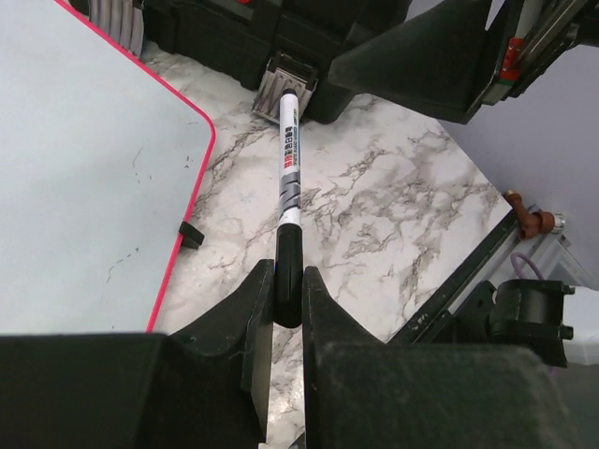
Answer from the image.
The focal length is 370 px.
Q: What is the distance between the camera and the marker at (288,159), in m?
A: The depth is 0.177 m.
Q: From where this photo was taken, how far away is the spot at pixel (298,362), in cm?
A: 40.2 cm from the camera.
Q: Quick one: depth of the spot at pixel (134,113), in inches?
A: 14.4 in.
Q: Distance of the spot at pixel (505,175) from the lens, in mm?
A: It's 644 mm away.
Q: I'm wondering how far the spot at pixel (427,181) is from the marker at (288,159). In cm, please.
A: My estimate is 45.5 cm.
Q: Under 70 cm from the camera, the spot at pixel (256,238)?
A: yes
